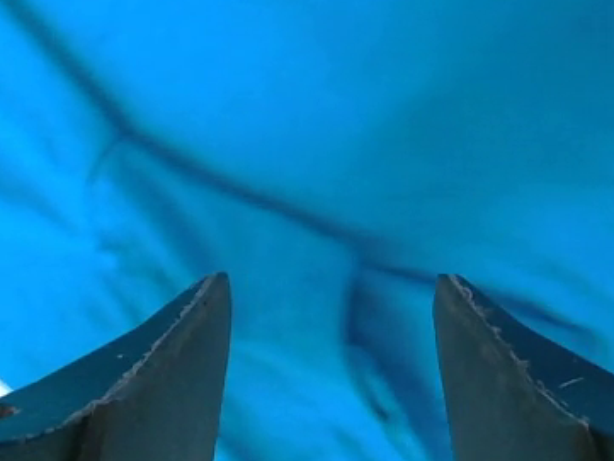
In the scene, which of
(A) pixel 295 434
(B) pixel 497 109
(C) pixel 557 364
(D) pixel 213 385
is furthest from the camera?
(A) pixel 295 434

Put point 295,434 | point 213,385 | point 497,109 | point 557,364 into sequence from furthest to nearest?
point 295,434 > point 497,109 > point 213,385 > point 557,364

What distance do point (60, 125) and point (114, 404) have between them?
15.9 cm

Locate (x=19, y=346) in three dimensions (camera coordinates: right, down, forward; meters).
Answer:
(-0.111, 0.045, 0.261)

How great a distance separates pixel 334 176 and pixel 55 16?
3.77 inches

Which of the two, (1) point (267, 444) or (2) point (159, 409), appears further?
(1) point (267, 444)

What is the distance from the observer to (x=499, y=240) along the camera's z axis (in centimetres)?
20.1

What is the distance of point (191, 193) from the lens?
0.21 meters

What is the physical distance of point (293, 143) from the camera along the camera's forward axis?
0.659 ft

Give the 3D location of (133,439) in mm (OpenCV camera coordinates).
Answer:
(-22, 26, 84)

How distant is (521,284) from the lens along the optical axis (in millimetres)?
205

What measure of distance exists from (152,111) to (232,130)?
2.6cm

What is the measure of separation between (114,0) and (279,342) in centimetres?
12.0

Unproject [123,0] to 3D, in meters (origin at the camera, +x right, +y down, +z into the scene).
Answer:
(-0.053, -0.067, 0.195)

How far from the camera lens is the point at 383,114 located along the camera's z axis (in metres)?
0.19

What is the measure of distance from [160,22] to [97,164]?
51mm

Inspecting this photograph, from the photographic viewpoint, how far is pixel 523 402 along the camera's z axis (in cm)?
8.8

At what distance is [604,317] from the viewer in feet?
0.66

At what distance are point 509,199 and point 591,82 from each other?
40mm

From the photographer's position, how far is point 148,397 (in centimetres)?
8.9

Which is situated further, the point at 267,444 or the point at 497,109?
the point at 267,444

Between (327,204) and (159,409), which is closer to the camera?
(159,409)

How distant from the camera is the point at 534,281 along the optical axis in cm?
20.3
